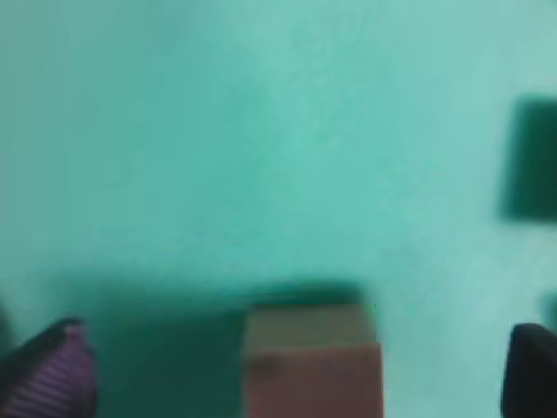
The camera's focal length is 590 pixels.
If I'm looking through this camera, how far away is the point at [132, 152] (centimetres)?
14.3 cm
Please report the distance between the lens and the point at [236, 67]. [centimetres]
13.8 cm
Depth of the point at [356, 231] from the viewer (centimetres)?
14.5 cm
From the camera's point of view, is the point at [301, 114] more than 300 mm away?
no
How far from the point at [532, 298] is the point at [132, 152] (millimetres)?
106 mm
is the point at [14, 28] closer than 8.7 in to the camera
yes
